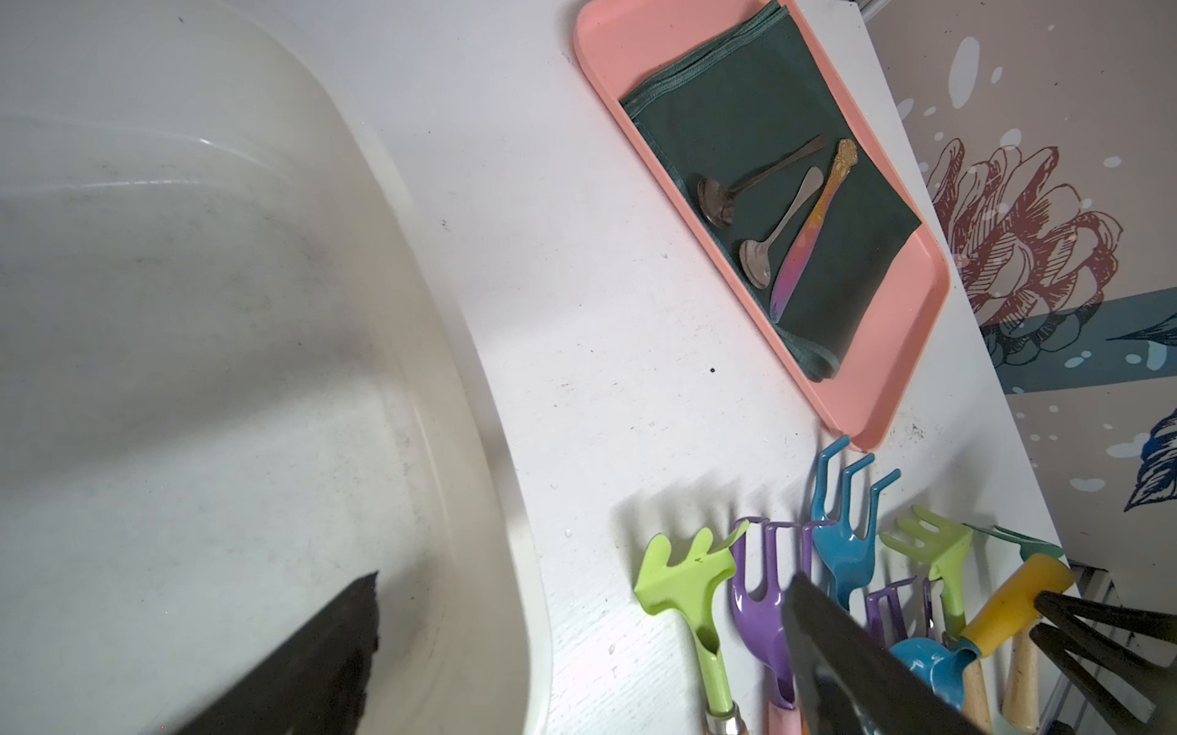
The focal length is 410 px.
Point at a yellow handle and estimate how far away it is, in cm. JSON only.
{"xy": [1007, 614], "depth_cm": 30.3}
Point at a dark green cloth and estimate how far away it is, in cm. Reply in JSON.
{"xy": [721, 113], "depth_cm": 32.9}
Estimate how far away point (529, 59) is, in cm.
27.1
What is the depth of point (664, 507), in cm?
25.4
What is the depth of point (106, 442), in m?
0.153
